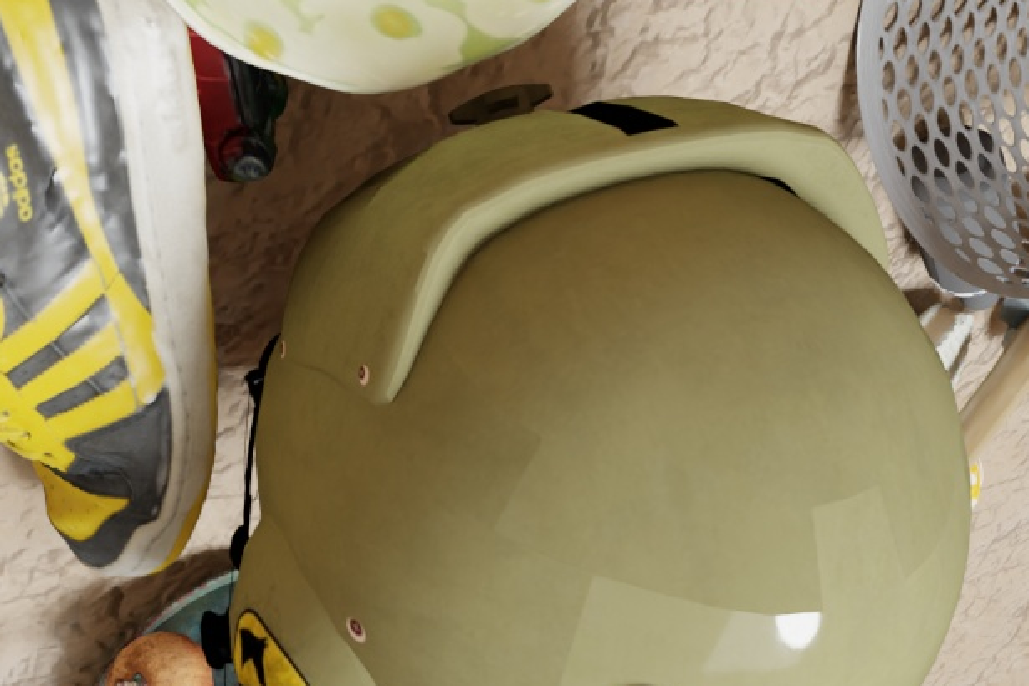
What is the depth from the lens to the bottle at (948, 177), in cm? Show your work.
Opposite edges: (939, 112), (984, 308)
Physical span across the view ≈ 9.4 cm
Apparent span = √((984 - 939)² + (308 - 112)²) = 201 px
Focal length ≈ 1540 px
Depth = focal length × physical span / apparent span = 1540 × 9.4 / 201 = 72.0 cm
